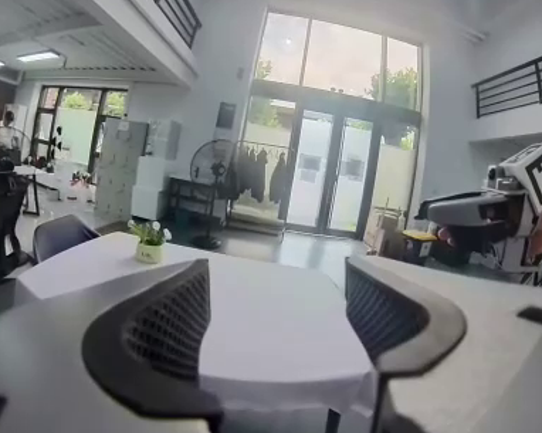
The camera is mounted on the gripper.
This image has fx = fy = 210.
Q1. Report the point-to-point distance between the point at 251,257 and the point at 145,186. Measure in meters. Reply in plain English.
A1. That's roughly 2.21 m.

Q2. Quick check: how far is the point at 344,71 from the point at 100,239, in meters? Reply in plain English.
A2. My estimate is 4.86 m.

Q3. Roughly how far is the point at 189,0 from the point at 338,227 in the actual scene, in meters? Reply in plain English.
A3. Best guess: 5.50 m.

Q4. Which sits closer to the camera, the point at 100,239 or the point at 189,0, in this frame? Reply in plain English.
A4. It's the point at 100,239.

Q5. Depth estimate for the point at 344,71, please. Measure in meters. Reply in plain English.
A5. Roughly 3.69 m from the viewpoint.

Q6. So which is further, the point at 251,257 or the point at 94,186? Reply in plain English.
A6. That would be the point at 94,186.

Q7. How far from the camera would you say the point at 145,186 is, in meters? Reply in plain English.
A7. 3.43 m, roughly.

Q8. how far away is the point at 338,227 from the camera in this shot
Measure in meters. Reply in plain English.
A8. Roughly 4.49 m from the viewpoint.

